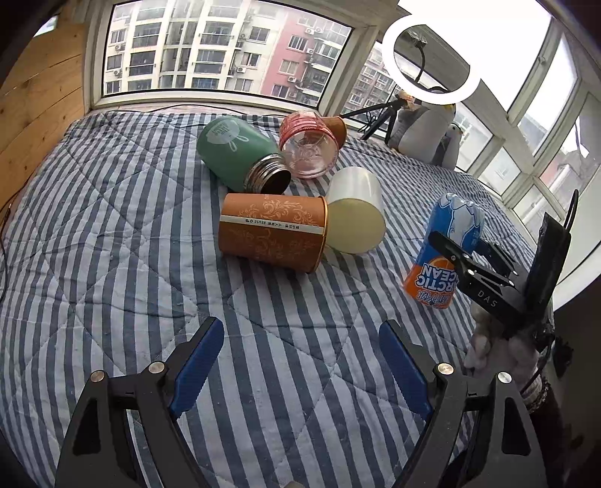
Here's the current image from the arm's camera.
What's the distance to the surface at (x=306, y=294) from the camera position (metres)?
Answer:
0.210
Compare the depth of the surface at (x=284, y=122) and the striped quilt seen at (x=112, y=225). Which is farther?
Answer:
surface at (x=284, y=122)
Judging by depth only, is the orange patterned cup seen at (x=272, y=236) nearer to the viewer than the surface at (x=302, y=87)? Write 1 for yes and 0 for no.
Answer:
1
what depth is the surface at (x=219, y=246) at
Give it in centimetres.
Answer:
18.3
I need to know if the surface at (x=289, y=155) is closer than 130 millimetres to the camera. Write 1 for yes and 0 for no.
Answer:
0
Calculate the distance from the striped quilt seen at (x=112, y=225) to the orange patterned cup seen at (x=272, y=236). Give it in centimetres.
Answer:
17.0
